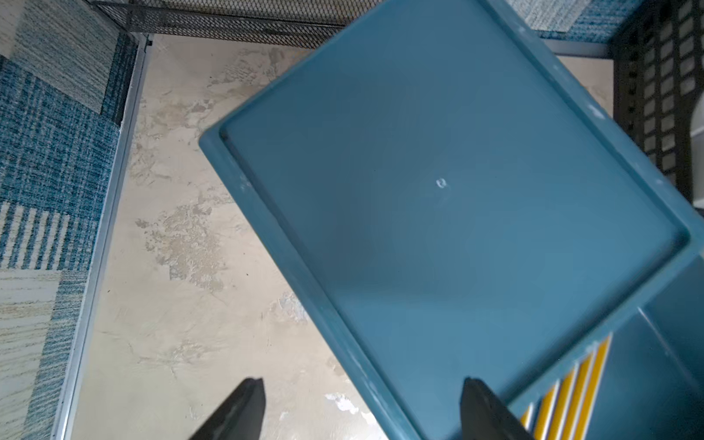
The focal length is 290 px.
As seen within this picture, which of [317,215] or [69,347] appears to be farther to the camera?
[69,347]

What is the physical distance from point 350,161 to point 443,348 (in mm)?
100

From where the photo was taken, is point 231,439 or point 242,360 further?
point 242,360

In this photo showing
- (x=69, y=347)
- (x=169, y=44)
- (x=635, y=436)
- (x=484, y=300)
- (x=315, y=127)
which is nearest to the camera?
(x=484, y=300)

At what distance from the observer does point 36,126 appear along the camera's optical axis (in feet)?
1.199

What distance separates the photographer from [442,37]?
0.163m

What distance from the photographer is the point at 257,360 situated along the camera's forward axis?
0.346m

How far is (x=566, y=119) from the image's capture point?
150 millimetres

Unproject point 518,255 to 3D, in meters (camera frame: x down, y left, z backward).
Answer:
(0.017, -0.083, -0.141)

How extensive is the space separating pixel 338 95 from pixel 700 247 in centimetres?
19.2

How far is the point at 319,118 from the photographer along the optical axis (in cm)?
16.1

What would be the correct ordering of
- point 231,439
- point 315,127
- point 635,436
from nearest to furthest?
point 231,439 < point 315,127 < point 635,436

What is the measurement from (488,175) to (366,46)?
0.309 ft

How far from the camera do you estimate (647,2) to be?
0.342 metres

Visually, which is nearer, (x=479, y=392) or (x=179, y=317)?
(x=479, y=392)

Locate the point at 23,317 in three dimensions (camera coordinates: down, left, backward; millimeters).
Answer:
(110, 388, -364)

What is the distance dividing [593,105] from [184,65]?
0.483 metres

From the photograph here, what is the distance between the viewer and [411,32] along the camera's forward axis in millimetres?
165

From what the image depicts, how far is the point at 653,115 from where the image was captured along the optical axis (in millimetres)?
313

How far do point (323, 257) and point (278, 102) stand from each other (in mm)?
83

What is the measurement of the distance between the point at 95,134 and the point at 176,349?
29.6 centimetres

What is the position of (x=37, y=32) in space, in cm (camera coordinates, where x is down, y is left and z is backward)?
(-20.2, 36.3, -36.3)

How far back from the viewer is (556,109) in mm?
152
